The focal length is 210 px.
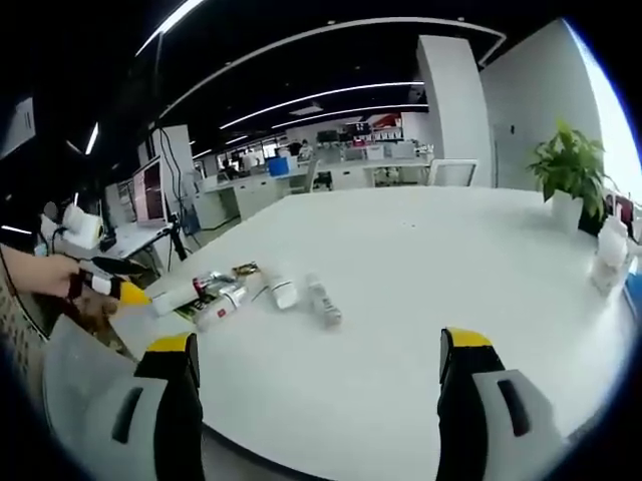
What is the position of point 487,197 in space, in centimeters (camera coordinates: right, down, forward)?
(76.3, -19.4, 71.8)

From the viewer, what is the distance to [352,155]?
407.7 centimetres

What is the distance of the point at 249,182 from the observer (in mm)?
2900

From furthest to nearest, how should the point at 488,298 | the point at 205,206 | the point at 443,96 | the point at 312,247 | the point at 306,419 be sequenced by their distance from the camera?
1. the point at 205,206
2. the point at 443,96
3. the point at 312,247
4. the point at 488,298
5. the point at 306,419

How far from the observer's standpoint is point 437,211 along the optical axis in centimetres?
65.0

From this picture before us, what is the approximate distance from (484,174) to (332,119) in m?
4.45

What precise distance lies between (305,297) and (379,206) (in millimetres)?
544

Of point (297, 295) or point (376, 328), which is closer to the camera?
point (376, 328)

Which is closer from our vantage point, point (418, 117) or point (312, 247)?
point (312, 247)

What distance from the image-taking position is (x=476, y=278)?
1.017 ft

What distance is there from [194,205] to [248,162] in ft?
5.43

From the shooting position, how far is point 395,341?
0.25 metres

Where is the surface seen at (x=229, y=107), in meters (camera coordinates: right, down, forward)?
(-2.172, -3.246, 4.078)

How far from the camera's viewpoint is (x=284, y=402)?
0.616 ft

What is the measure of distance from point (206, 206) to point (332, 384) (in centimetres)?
395.4

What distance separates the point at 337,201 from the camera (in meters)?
0.96

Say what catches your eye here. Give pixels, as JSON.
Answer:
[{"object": "potted plant", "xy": [569, 165]}]

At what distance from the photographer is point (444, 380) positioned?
0.07m
